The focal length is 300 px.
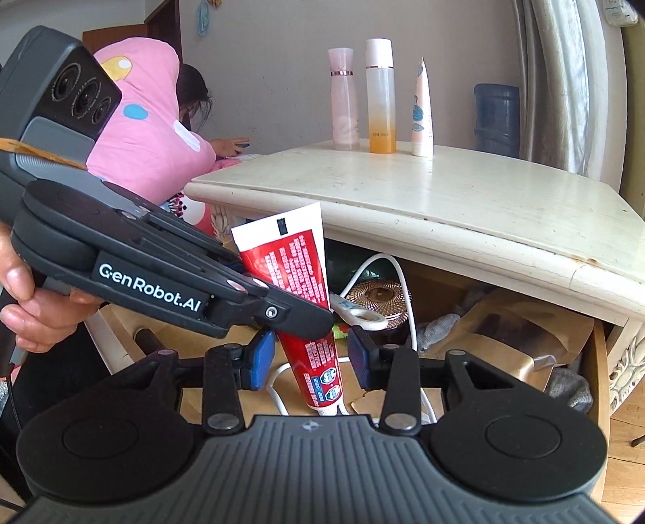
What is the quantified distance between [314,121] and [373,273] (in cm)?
151.6

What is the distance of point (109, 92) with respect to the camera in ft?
0.367

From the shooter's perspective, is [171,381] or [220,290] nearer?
[171,381]

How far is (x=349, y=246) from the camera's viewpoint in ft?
1.013

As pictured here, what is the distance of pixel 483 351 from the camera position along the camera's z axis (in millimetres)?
197

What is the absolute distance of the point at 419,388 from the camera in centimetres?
7.1

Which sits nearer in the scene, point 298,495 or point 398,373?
point 298,495

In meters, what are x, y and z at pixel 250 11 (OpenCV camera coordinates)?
(-0.398, -1.641, 1.402)

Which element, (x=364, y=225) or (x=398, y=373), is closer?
(x=398, y=373)

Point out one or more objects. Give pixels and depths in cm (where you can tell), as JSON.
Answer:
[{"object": "counter", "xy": [443, 193], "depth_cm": 24.0}, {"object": "open drawer", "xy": [596, 362]}, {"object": "red toothpaste tube", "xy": [298, 277], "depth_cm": 13.3}]

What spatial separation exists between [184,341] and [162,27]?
10.938 feet

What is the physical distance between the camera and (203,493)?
0.036 metres

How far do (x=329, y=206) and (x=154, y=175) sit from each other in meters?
0.462

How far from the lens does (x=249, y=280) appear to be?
0.116 meters

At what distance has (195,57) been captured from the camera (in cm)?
190.5

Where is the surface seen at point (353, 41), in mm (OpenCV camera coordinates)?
(203, -1105, 1179)

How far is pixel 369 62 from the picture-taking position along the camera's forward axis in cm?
35.2

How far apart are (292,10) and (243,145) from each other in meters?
1.095
